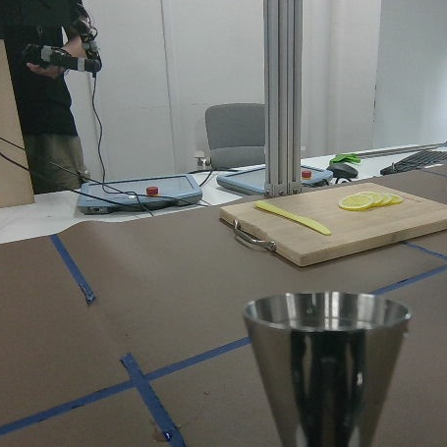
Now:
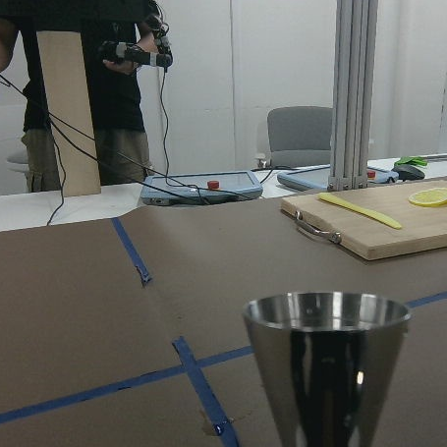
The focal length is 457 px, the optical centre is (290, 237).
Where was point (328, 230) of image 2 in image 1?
[264, 239]
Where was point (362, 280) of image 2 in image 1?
[297, 286]
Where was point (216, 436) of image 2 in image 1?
[165, 442]
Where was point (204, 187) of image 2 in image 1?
[143, 193]
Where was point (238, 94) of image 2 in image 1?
[173, 92]
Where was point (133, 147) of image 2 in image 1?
[65, 153]
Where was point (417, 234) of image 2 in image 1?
[344, 239]
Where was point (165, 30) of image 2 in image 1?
[94, 35]
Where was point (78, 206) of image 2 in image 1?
[11, 218]
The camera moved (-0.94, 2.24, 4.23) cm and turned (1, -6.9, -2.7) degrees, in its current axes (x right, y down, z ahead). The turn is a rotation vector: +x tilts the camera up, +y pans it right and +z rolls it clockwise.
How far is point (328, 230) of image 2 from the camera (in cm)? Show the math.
In image 1: (264, 239)
Lens distortion: small
Without the rotation = (264, 239) rotated by (-1, 6.9, 2.7) degrees = (319, 247)
Parallax in y = 247 − 230 = 17 px
Pixels from centre = 247 − 237 = 10 px
Depth = (focal length × move down − pixels from centre × move ahead) / parallax = (457 × 2.24 − 10 × 4.23) / 17 = (1023.68 − 42.3) / 17 = 981.38 / 17 = 57.7 cm
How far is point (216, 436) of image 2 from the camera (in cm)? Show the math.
In image 1: (165, 442)
Lens distortion: small
Without the rotation = (165, 442) rotated by (-1, 6.9, 2.7) degrees = (212, 441)
Parallax in y = 441 − 436 = 5 px, too small to triangulate
Depth ≈ 26.5 cm
